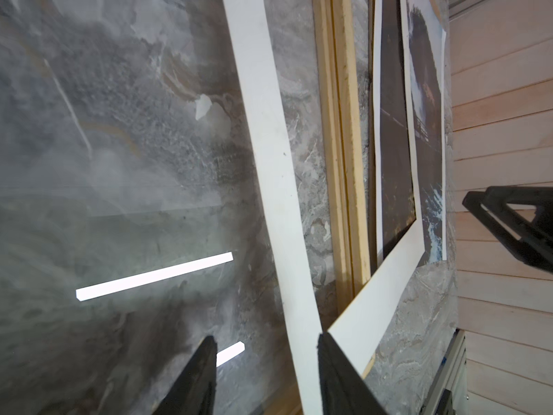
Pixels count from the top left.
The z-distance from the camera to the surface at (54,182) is 2.8 inches.
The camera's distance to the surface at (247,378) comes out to 4.8 inches.
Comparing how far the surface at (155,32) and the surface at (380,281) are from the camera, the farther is the surface at (380,281).
